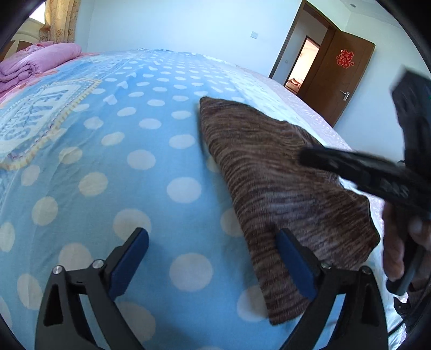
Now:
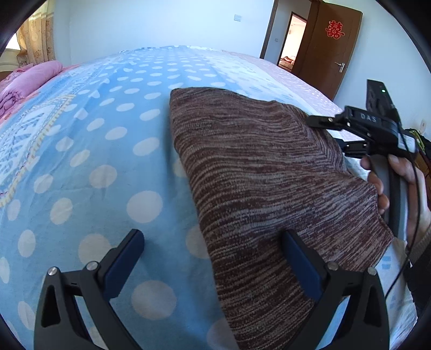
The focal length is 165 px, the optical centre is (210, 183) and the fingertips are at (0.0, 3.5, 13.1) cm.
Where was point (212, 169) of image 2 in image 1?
[246, 164]
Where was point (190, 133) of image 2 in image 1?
[223, 139]
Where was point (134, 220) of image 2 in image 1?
[174, 200]
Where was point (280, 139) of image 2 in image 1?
[290, 152]
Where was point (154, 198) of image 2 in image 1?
[193, 184]
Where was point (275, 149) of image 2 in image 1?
[287, 158]
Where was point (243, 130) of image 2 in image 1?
[263, 142]
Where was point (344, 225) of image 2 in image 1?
[339, 222]
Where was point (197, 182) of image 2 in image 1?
[234, 173]
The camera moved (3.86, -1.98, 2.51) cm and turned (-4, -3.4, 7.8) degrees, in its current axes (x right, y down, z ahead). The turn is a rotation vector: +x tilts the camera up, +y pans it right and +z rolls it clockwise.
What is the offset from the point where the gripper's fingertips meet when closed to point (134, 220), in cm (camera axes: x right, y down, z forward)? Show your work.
Same point in image 1: (174, 200)
Lens distortion: too large to triangulate
Estimated depth ≈ 11.5 cm
Right of the camera ≈ -5.8 cm
Down from the camera ≈ 2.8 cm
Offset = (right, down, depth) − fingertips = (-5.8, 2.8, 11.5) − (0.0, 3.5, 13.1) = (-5.8, -0.7, -1.6) cm
Between the fingers? no
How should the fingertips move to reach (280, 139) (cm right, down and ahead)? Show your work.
Same point in image 1: (290, 152)
Lens distortion: too large to triangulate
Estimated depth ≈ 15.9 cm
Right of the camera ≈ 7.4 cm
Down from the camera ≈ -4.7 cm
Offset = (right, down, depth) − fingertips = (7.4, -4.7, 15.9) − (0.0, 3.5, 13.1) = (7.4, -8.2, 2.8) cm
Between the fingers? no
